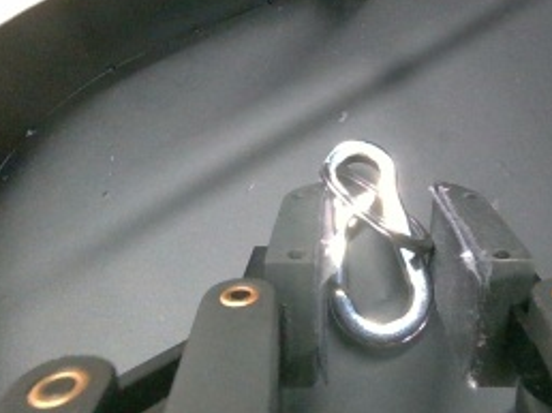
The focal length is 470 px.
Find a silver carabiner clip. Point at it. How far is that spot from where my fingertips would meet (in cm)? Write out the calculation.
Where the fingertips would meet: at (375, 223), depth ≈ 11.4 cm
Silver carabiner clip: at (349, 206), depth ≈ 10.1 cm
Forward = object depth − fingertip depth = 10.1 − 11.4 = -1.3 cm
Right of the fingertips ≈ -0.7 cm
Down from the fingertips ≈ -0.5 cm
Total distance = √(forward² + right² + down²) = √((-1.3)² + (-0.7)² + (-0.5)²) = 1.6 cm
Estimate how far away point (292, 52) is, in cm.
14.3
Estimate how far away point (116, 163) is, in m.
0.122
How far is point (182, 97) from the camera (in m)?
0.132
